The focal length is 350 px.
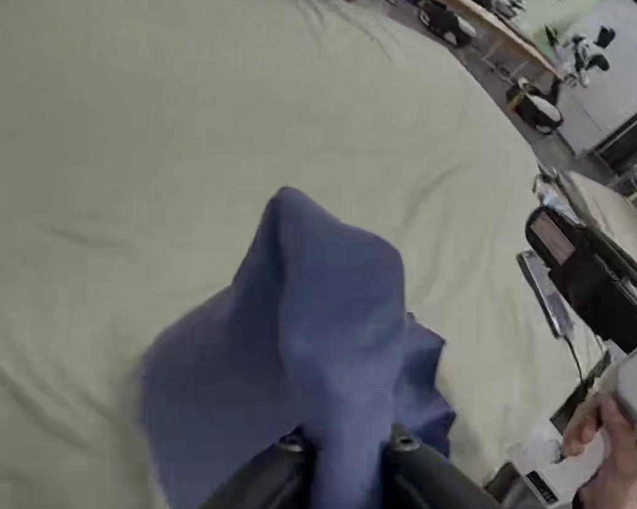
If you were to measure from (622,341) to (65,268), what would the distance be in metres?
0.41

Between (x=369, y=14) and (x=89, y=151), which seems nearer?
(x=89, y=151)

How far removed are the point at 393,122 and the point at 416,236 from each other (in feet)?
0.76

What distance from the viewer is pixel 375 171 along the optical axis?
45.6 centimetres

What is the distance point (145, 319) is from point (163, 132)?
0.20m

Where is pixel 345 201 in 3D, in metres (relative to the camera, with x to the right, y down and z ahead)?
(0.030, -0.062, 0.400)

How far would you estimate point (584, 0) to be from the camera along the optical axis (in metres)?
2.86

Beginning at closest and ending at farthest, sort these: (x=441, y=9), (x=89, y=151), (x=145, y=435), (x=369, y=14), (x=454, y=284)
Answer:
(x=145, y=435), (x=89, y=151), (x=454, y=284), (x=369, y=14), (x=441, y=9)

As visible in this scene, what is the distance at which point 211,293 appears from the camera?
0.27m

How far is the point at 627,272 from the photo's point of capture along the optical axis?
7.28 inches

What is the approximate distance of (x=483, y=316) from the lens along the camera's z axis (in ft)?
1.36

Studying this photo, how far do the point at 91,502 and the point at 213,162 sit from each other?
315 mm

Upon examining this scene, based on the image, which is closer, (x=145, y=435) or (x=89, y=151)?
(x=145, y=435)

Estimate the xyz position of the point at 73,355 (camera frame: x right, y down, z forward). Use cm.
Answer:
(-17.3, 6.8, 20.2)

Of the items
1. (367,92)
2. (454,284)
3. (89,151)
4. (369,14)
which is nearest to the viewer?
(89,151)

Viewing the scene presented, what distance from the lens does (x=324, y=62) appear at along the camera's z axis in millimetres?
560

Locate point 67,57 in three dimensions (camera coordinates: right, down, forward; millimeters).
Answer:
(-318, -248, 324)

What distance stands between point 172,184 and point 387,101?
43.0 centimetres

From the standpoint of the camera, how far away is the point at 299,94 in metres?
0.47

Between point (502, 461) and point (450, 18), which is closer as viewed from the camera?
point (502, 461)

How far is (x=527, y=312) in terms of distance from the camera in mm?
472

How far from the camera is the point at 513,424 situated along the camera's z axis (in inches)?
13.86

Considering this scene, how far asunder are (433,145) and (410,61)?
1.165 feet
